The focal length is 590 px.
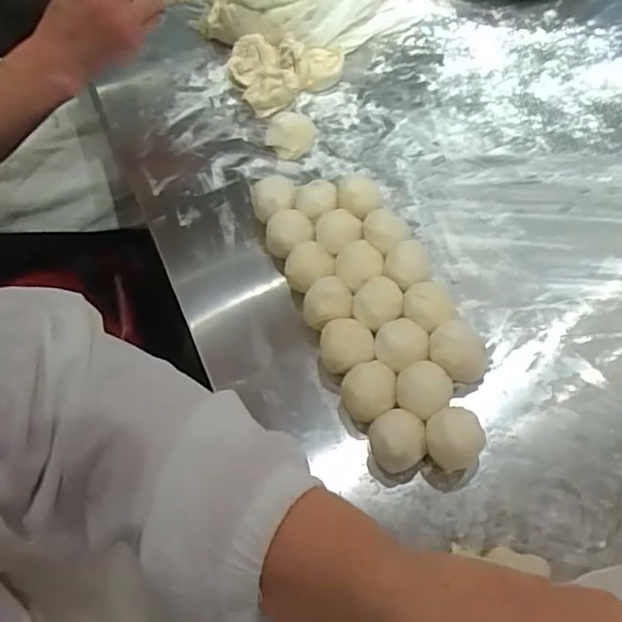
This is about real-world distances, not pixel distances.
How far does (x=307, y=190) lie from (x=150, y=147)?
8.50 inches

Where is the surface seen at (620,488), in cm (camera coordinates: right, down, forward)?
(23.1, 13.2, 42.9)

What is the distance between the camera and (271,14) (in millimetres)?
669

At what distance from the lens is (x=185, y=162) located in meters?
0.64

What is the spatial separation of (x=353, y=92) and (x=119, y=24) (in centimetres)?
25.4

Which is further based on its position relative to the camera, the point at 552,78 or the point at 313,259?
the point at 552,78

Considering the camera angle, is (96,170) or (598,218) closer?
(598,218)

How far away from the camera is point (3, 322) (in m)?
0.32

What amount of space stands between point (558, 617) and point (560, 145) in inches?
19.86

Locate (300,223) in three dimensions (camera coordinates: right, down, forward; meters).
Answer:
(-0.008, -0.080, 0.538)

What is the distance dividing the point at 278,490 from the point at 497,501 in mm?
226

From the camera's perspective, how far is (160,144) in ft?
2.16

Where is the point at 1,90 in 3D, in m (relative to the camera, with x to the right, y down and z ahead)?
(-0.308, -0.223, 0.611)

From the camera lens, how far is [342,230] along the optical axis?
0.52 metres

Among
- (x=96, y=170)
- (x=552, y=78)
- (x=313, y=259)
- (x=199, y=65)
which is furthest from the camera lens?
(x=96, y=170)

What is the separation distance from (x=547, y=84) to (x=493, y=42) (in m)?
0.10

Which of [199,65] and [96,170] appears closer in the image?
[199,65]

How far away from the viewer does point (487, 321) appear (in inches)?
20.03

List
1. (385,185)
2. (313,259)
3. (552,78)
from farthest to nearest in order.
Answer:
(552,78) > (385,185) > (313,259)

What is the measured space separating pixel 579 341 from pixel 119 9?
1.760 ft

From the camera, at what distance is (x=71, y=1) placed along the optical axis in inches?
23.12

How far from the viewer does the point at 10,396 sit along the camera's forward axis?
30.3 cm

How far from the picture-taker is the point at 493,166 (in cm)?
59.3
